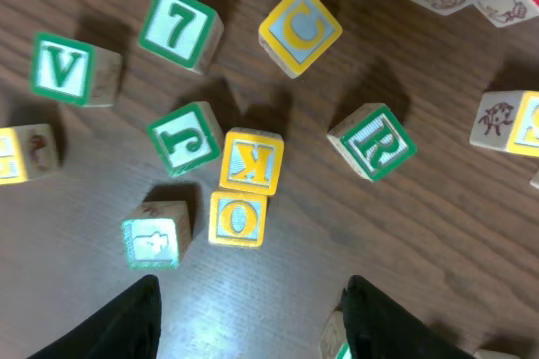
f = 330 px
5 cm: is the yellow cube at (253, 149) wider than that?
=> No.
